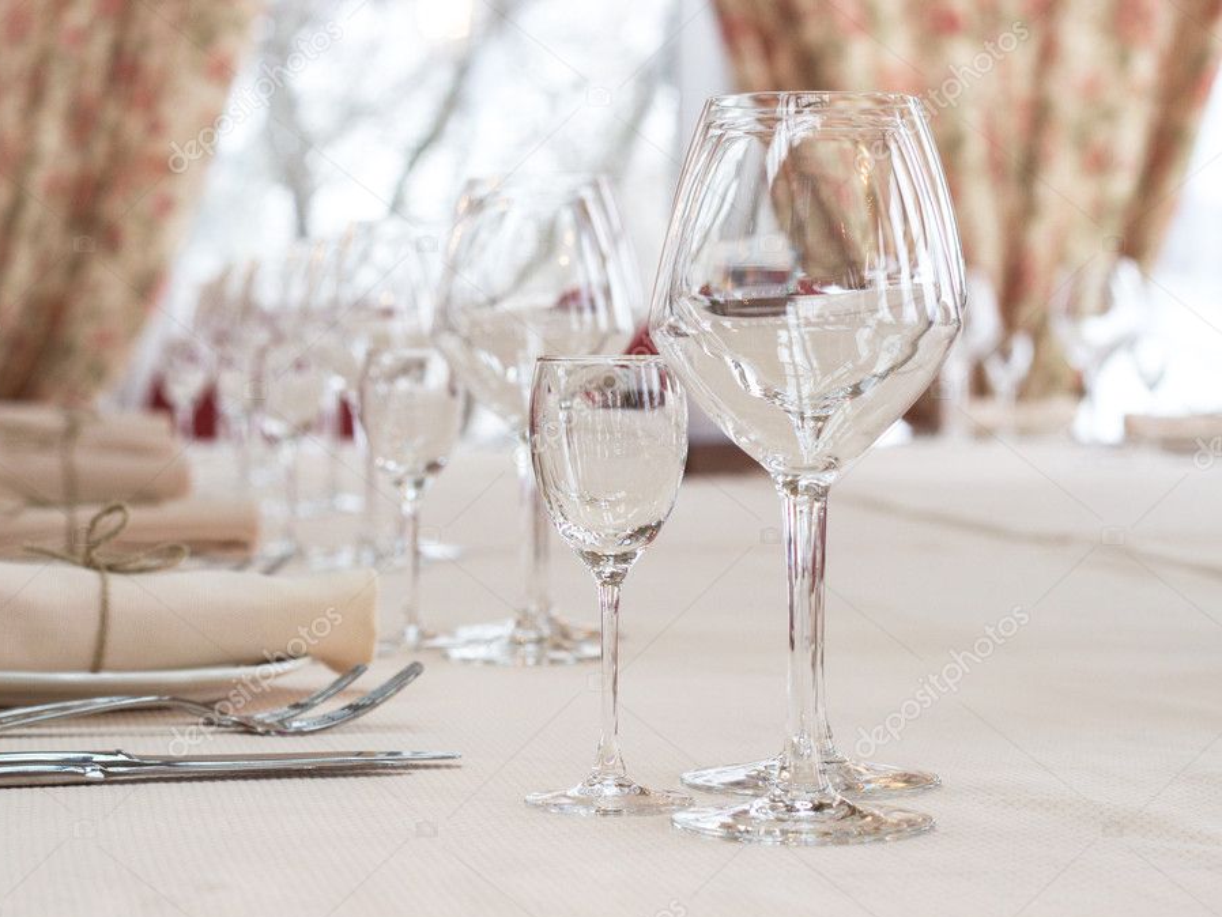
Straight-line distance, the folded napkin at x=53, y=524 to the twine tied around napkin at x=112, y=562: 35 centimeters.
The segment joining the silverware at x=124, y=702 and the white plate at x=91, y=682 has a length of 3 centimeters.
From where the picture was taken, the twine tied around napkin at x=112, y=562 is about 106 centimeters away.
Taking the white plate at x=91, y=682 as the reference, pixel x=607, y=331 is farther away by 25 centimeters.
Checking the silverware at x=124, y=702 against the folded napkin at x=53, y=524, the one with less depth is the silverware.
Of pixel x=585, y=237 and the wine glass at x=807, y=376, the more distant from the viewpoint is pixel x=585, y=237.
